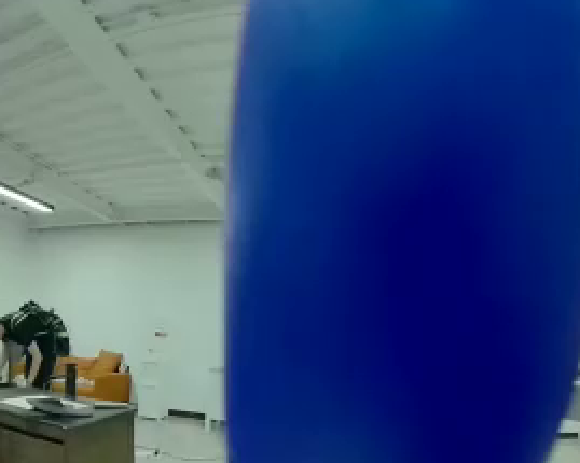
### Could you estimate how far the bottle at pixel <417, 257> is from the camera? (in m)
~0.05 metres

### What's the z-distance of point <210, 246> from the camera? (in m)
~4.51 metres

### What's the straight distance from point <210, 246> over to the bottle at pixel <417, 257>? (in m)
~4.60 metres

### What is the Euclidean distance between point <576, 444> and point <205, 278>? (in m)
~5.27 metres

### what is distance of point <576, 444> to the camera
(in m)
~2.44 metres

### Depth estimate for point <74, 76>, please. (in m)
~2.25 metres

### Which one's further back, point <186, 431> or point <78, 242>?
point <78, 242>

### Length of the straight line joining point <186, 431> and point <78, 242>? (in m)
~3.47 metres

